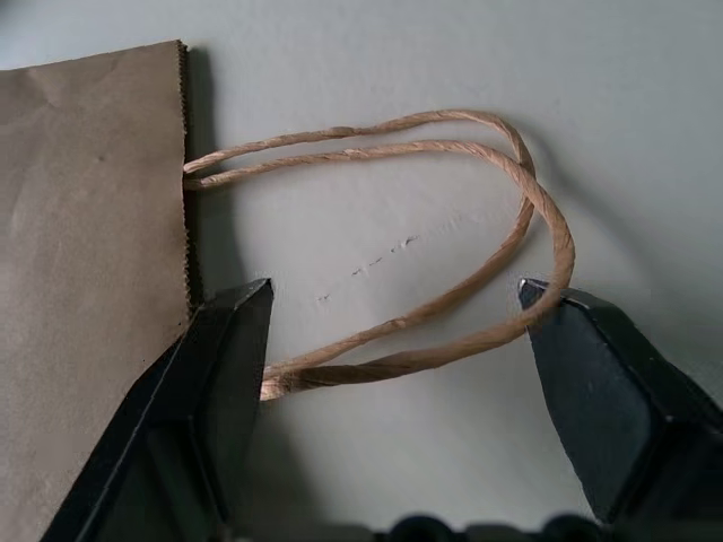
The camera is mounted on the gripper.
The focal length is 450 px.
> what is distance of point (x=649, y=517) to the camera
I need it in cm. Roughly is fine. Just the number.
6
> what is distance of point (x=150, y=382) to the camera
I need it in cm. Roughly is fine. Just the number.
7
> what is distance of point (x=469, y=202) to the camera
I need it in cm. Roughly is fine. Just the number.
12
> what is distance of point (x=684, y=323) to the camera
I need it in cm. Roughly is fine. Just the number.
10
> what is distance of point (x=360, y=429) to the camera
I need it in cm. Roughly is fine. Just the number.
10
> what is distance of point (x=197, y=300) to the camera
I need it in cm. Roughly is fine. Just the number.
13
